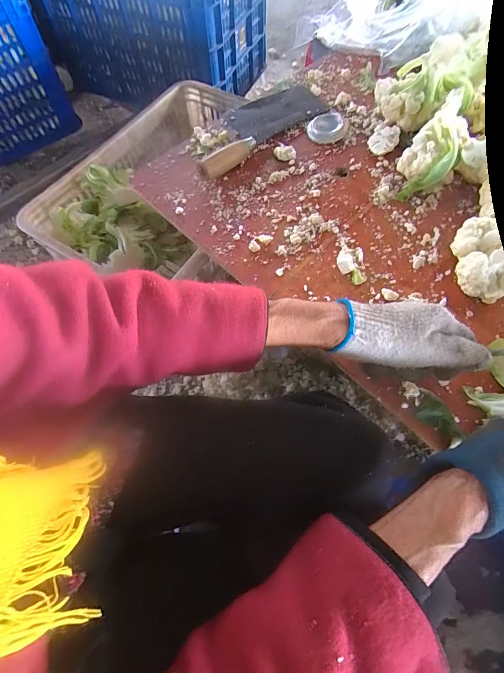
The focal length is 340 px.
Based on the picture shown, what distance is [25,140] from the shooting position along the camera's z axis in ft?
2.80

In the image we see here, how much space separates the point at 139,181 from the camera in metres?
0.52

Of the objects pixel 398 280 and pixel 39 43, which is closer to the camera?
pixel 398 280

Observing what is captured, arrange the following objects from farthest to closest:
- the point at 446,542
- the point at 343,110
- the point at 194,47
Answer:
the point at 194,47 > the point at 343,110 > the point at 446,542

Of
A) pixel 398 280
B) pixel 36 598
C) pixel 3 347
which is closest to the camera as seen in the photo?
pixel 36 598

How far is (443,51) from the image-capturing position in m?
0.44

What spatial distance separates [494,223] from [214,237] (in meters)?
0.33

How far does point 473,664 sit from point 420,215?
657mm

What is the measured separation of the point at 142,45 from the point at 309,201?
0.67 meters

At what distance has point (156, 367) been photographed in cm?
30.2

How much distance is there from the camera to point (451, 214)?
1.494 ft

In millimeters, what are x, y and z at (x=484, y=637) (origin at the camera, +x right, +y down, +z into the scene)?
(354, 458, 524)

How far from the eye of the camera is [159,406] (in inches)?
13.47

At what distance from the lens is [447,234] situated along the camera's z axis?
44.1 centimetres

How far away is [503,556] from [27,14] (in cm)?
139.8

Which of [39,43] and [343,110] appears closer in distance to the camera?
[343,110]

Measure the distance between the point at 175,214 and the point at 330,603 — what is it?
461mm

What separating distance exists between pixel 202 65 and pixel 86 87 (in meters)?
0.39

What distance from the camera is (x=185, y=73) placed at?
814 mm

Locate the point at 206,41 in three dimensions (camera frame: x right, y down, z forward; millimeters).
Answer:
(-95, -620, 724)

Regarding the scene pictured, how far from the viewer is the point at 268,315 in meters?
0.29

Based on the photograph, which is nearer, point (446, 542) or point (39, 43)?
point (446, 542)

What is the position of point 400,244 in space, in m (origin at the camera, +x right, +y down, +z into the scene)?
(0.189, -0.117, 0.438)
